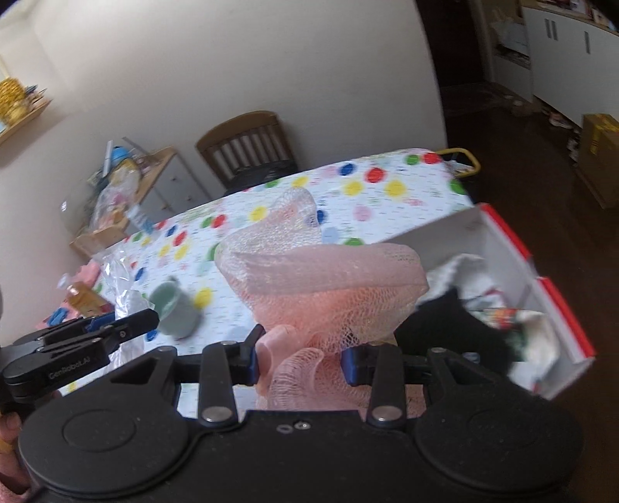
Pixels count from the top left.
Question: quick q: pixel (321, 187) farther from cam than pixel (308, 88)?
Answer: No

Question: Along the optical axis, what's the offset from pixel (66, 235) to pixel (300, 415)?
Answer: Estimated -833 millimetres.

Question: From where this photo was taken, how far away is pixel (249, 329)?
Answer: Somewhere near 420 millimetres.

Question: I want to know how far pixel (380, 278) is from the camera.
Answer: The depth is 119 millimetres.

